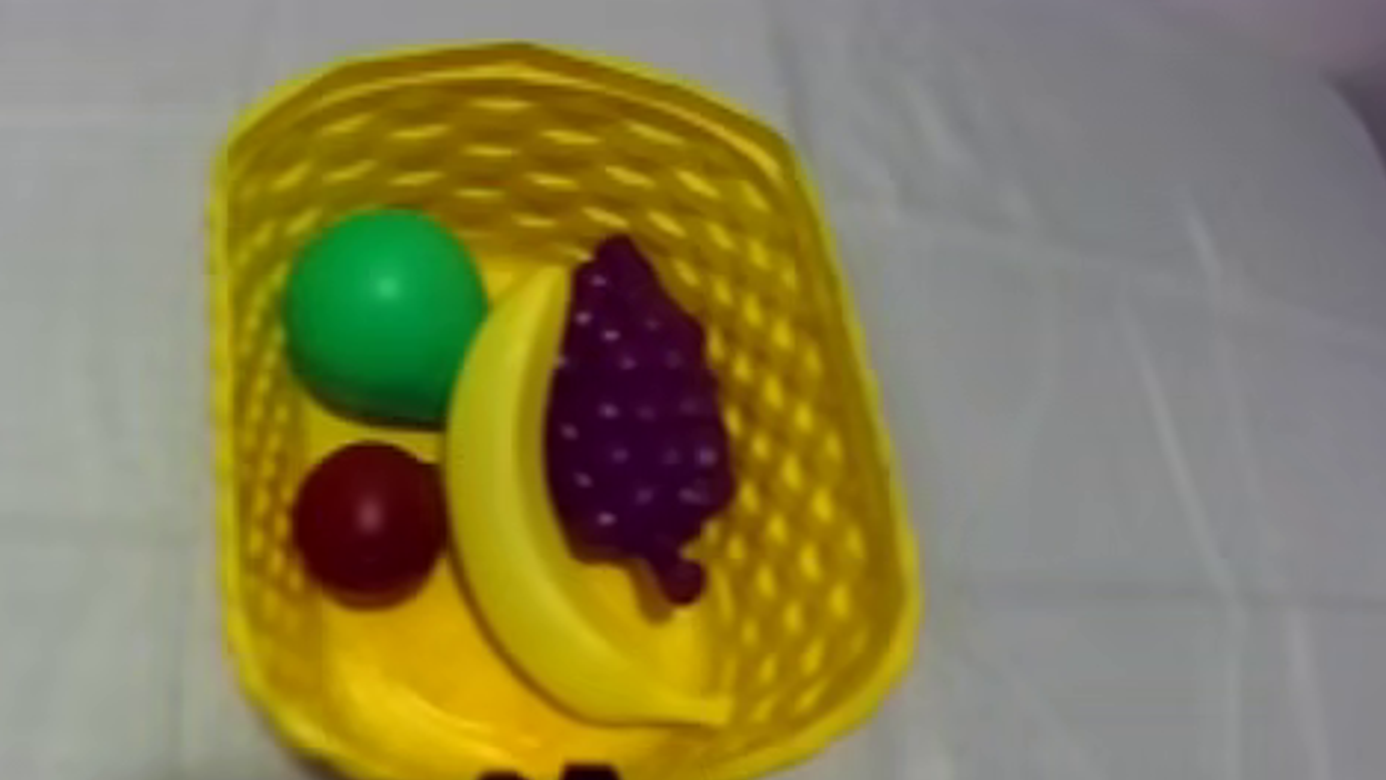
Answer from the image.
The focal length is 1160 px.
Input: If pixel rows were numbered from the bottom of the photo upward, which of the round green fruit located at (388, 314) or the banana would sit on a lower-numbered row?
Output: the banana
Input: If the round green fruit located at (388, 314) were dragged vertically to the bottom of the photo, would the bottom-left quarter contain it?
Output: yes
